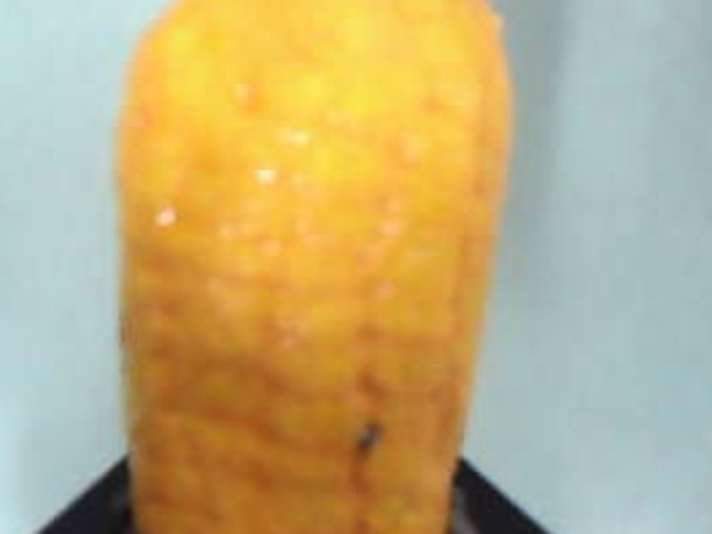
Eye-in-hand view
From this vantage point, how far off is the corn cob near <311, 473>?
10.1 centimeters.
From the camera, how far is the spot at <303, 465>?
10.1 centimeters.
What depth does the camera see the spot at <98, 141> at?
14.8 centimeters.
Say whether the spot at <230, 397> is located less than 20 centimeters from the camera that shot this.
Yes.
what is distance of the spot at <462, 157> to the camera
10.3 centimeters.
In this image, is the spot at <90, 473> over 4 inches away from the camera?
Yes.
